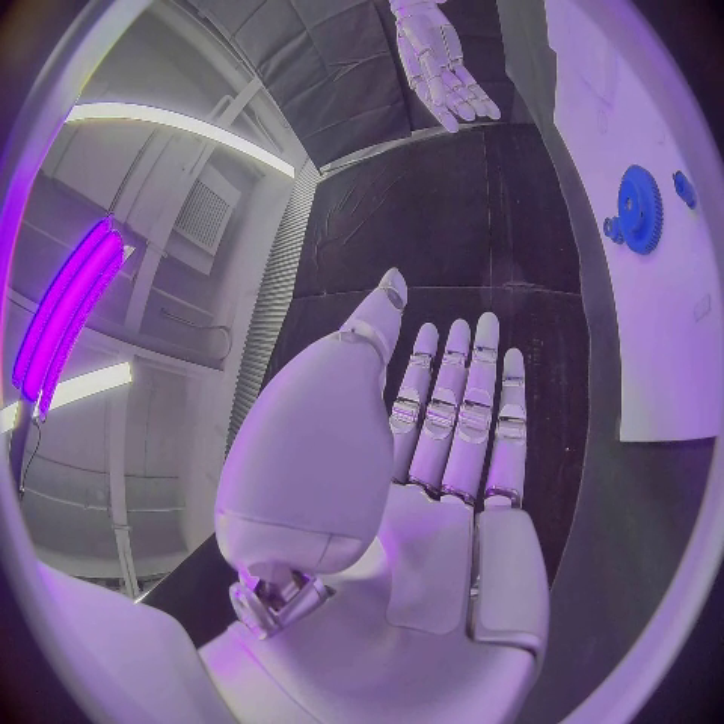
Tell me how far into the scene pixel (362, 213) sits, measured from the camera.
94.5cm.
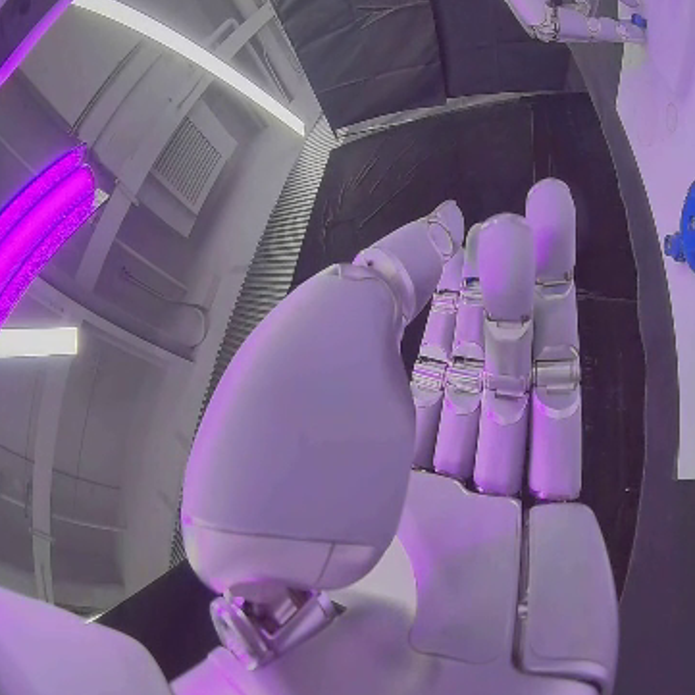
Tell me how far into the scene pixel (253, 253) sits, measured from the camera.
154.6cm.
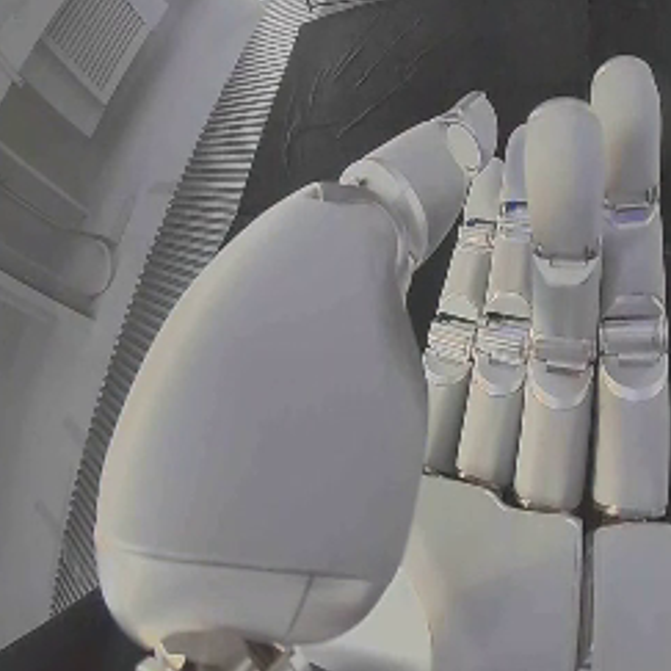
Tell me how far into the scene pixel (335, 15) sits, measured from the camera.
119.6cm.
